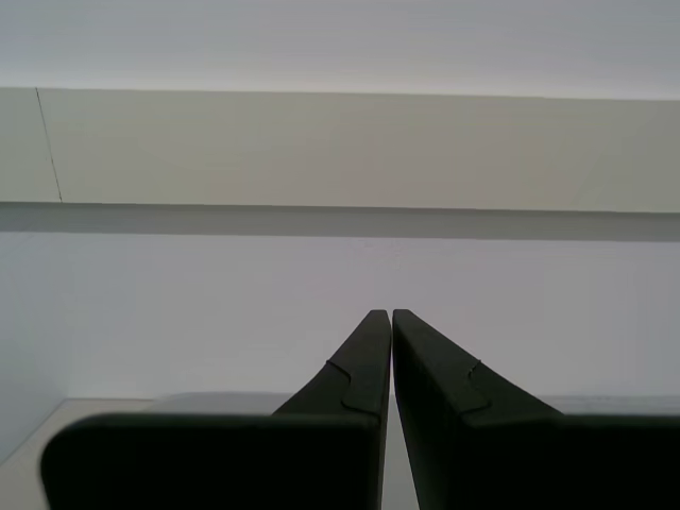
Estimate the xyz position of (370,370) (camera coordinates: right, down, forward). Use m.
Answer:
(0.004, 0.019, 0.069)

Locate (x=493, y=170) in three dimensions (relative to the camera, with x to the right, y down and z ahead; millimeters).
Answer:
(150, -91, 431)

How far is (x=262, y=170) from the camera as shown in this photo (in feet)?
1.421

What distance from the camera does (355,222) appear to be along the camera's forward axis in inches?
19.61

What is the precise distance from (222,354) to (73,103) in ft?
1.104

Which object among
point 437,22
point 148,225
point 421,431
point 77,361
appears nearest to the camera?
point 421,431

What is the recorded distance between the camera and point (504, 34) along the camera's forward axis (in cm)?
41.3

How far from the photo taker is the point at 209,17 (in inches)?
16.09

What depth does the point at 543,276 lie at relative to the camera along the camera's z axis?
0.521 meters

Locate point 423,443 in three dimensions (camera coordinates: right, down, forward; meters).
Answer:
(0.014, 0.033, 0.075)

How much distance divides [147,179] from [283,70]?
182 mm

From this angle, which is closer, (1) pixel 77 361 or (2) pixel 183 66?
(2) pixel 183 66

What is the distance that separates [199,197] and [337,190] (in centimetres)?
14.8

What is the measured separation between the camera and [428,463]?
0.072 meters

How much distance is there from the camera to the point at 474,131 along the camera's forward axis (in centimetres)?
41.7

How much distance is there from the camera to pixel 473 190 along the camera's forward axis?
438 mm

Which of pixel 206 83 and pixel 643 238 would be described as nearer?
pixel 206 83

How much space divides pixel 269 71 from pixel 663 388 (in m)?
0.659

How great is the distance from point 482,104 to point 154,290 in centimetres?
44.0

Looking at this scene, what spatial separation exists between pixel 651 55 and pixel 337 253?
15.30 inches

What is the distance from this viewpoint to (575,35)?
0.413m

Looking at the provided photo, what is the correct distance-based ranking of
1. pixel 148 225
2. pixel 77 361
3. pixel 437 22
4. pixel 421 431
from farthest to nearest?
pixel 77 361 → pixel 148 225 → pixel 437 22 → pixel 421 431
